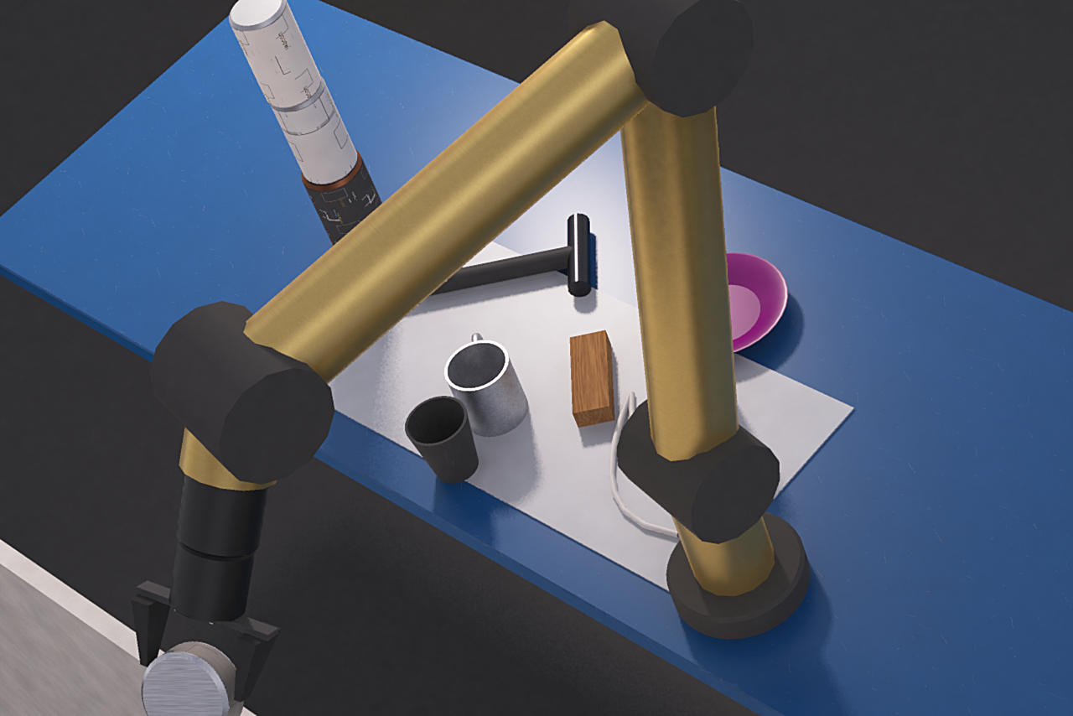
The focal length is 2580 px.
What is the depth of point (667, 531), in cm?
264.9
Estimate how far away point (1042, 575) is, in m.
2.492
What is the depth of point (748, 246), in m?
2.906
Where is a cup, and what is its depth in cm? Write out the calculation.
Pixel: (443, 438)
Edge pixels: (422, 402), (474, 471)
Span in pixels = √((474 − 422)² + (471 − 402)²) = 86 px
True span ≈ 9.3 cm
Distance = focal length × true span ÷ span in pixels = 2580 × 9.3 ÷ 86 = 279.0 cm
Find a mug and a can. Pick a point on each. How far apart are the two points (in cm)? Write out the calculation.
Mug: at (487, 386), depth ≈ 276.0 cm
Can: at (275, 51), depth ≈ 280.3 cm
Difference in the image plane ≈ 43.1 cm
Depth difference = 280.3 − 276.0 = 4.3 cm
Straight-line distance = √(difference in the image plane² + depth difference²) = √(43.1² + 4.3²) = 43.3 cm
